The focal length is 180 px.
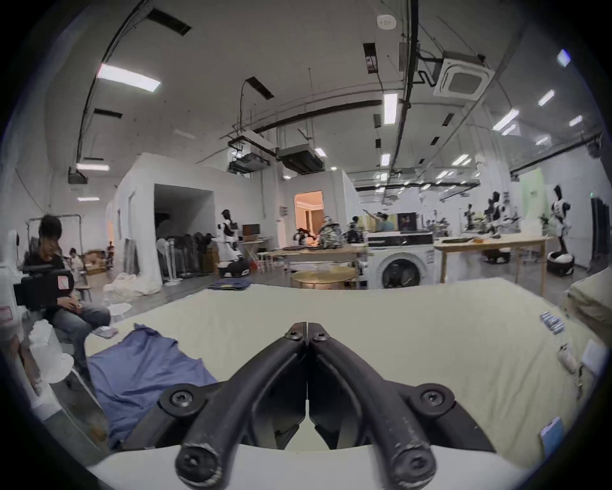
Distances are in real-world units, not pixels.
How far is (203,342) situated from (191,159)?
28.916ft

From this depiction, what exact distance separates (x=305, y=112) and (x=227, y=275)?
5.721 meters

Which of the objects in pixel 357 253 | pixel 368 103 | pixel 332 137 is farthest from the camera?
pixel 332 137

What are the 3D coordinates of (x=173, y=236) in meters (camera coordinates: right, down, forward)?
(-3.504, -0.215, 3.957)

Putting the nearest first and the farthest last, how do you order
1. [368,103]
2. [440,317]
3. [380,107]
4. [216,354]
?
[216,354], [440,317], [368,103], [380,107]

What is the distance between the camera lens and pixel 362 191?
8.679 m

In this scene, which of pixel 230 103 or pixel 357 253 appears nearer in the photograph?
pixel 357 253

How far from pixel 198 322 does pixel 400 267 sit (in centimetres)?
149.3

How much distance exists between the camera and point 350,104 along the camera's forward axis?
3.261 meters

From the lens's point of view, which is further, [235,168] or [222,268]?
[235,168]

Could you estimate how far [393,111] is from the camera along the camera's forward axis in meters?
2.962

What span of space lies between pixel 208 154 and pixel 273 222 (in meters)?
4.984

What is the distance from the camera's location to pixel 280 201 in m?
6.732

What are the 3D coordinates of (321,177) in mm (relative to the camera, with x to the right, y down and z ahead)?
(596, -2559, 6527)

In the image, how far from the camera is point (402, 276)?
1.414 metres

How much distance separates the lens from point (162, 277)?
3591 millimetres

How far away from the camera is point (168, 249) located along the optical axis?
11.296 ft

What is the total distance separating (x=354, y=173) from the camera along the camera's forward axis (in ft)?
29.416

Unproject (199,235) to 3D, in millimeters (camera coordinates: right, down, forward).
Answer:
(-3013, -276, 4574)

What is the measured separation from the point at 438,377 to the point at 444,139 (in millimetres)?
10748

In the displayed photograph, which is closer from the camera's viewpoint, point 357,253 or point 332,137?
point 357,253

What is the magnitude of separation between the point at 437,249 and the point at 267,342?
145.0 cm

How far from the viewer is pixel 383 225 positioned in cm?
557.6
